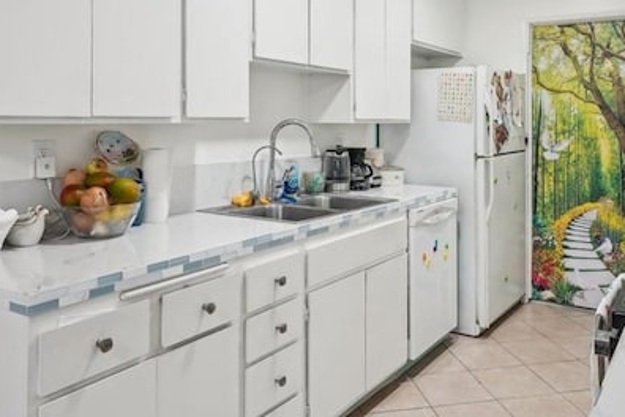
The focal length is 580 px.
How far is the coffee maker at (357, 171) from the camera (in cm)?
340.7
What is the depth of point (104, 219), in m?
1.88
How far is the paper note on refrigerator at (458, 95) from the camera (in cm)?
356.1
